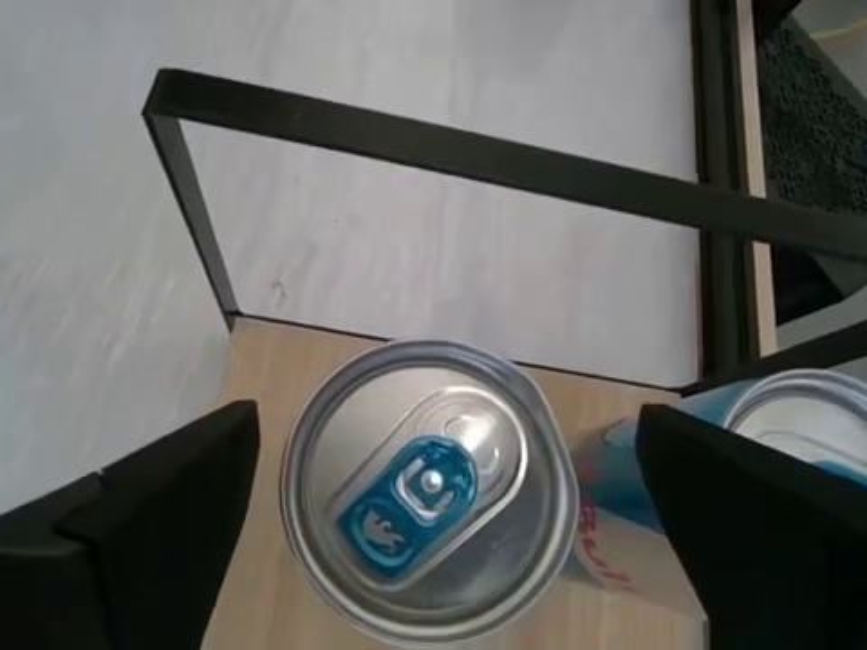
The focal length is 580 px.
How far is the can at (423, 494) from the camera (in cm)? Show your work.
Actual size: about 6.4 cm
Edge pixels: (294, 550), (559, 436)
Size in the image = sqrt((559 - 294)^2 + (550 - 436)^2) = 288 px
Distance from the camera = focal length * actual size / size in the image = 580 * 6.4 / 288 = 12.9 cm
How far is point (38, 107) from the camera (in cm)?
31.3
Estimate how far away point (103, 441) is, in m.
0.26
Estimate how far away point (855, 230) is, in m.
0.13
